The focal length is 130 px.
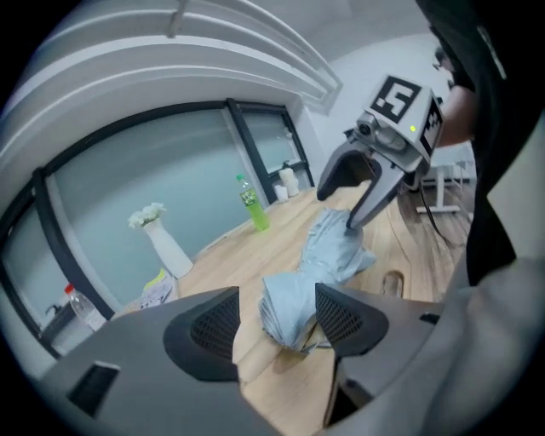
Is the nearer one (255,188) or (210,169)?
(210,169)

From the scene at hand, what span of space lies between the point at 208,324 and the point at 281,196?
767 millimetres

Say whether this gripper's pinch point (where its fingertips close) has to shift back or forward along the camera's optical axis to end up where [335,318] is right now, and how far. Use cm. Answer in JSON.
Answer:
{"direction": "back", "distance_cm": 3.0}

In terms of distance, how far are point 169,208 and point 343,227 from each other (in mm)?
990

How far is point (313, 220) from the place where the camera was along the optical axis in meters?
0.432

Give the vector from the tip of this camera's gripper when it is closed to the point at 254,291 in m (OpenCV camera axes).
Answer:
(-0.051, 0.106, 0.145)

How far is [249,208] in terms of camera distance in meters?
0.495

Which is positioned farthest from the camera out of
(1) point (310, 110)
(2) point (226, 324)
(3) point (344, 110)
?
(3) point (344, 110)

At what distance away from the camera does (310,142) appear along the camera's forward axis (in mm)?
1571

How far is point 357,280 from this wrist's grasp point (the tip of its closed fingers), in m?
0.152

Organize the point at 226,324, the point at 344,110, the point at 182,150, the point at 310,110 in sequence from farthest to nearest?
the point at 344,110
the point at 310,110
the point at 182,150
the point at 226,324

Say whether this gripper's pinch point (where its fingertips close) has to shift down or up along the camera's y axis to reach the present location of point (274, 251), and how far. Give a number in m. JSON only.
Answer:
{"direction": "down", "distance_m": 0.044}

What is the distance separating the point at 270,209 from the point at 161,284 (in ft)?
2.170

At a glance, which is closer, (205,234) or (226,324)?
(226,324)

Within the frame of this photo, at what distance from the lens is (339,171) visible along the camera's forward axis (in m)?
0.187

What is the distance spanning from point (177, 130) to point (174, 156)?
22.5 cm

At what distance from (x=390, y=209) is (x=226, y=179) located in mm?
1105

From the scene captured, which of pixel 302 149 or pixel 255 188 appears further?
pixel 302 149

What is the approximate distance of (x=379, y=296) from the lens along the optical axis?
0.207 ft

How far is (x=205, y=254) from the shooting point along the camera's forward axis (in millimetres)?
535

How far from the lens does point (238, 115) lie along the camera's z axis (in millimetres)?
1000

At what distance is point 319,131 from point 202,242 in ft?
6.429

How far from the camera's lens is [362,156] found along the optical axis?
0.513 feet

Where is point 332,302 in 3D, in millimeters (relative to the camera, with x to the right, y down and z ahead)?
(48, 69, 89)

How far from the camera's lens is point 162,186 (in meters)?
0.696

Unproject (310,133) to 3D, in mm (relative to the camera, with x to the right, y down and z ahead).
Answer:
(484, -1133, 1496)

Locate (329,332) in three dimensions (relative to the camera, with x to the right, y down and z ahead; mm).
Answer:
(48, 101, 85)
